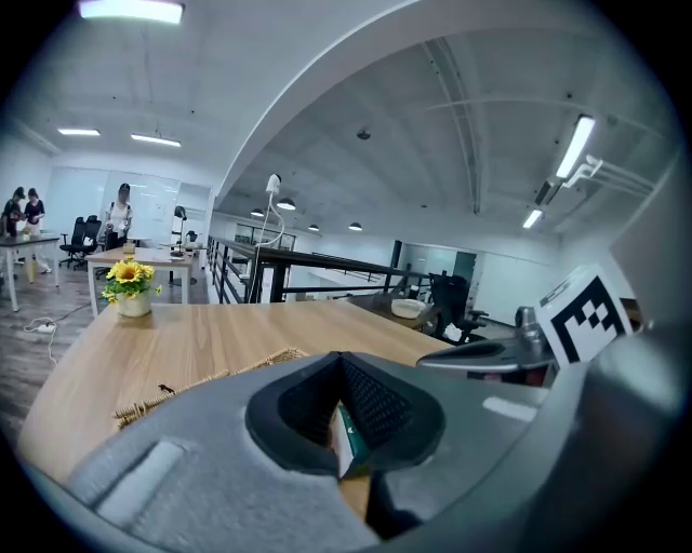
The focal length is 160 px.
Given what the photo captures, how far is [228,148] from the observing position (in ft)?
10.061

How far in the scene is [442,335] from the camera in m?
1.560

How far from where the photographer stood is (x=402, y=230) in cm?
545.2

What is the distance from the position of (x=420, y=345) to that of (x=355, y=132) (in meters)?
3.718

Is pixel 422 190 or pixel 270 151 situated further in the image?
pixel 422 190

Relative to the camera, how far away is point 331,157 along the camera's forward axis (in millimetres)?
3599

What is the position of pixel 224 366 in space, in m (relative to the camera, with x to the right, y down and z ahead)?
(-0.268, 0.214, 0.297)

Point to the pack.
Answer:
[349, 439]

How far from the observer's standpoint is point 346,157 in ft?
11.541

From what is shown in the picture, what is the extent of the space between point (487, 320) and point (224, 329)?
617.7cm

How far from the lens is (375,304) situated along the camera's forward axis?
46.59 inches

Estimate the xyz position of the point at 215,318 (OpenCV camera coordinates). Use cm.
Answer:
(-45.0, 16.0, 49.1)

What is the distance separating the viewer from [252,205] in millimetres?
5582

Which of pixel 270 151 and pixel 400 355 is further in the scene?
pixel 270 151

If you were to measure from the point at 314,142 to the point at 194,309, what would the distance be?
407.8cm

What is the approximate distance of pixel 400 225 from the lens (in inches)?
216.41

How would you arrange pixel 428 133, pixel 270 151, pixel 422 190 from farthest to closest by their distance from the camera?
pixel 422 190
pixel 270 151
pixel 428 133

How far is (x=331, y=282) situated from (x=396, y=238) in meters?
3.495
